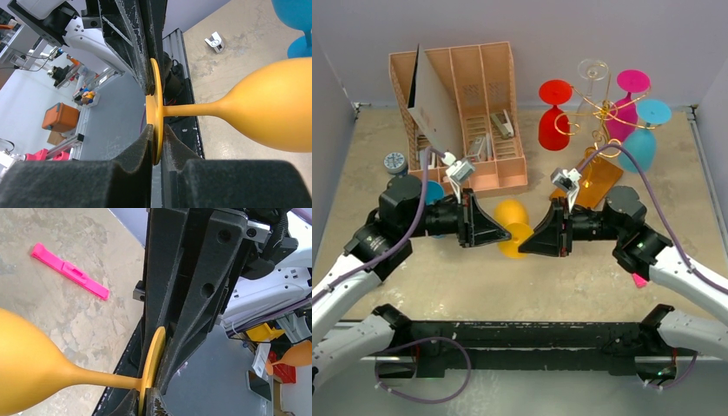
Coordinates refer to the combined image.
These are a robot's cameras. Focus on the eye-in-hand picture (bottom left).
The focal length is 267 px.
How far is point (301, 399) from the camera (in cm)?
261.0
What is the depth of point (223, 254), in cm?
15.9
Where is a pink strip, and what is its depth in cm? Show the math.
Location: (70, 270)
Edge pixels: (33, 248), (109, 294)
Size in pixels = √((109 - 33)² + (294 - 248)²) = 89 px
Actual size ≈ 15.9 cm
Distance = focal length · actual size / size in pixels = 267 · 15.9 / 89 = 47.7 cm
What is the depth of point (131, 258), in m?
0.661
